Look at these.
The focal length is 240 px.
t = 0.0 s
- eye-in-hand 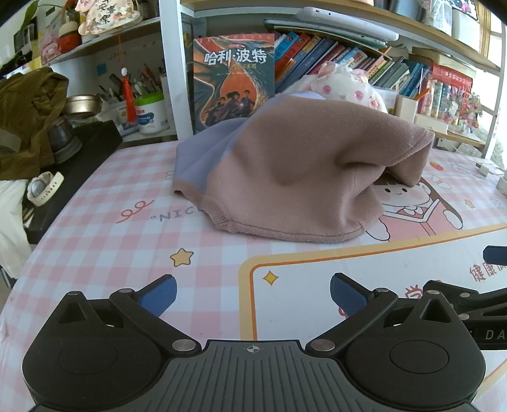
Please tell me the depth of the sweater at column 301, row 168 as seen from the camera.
roughly 309 mm
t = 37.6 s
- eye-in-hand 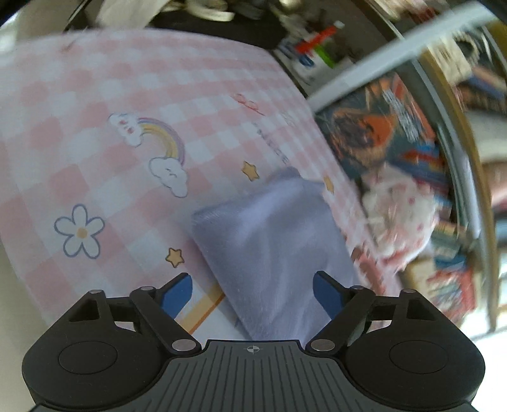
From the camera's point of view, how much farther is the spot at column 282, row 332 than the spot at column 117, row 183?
roughly 30 mm
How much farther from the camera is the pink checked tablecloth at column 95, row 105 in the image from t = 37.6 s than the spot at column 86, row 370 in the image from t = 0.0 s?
122 mm
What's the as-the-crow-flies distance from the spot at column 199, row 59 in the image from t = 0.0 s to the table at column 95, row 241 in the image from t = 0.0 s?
roughly 382 mm
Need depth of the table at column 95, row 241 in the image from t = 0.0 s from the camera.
roughly 261 mm
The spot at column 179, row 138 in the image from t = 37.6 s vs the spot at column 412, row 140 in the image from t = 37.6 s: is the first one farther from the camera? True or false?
false
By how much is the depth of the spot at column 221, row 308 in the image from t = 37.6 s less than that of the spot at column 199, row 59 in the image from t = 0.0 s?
196 mm
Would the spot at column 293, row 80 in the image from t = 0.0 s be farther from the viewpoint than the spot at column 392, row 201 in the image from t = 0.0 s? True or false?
true
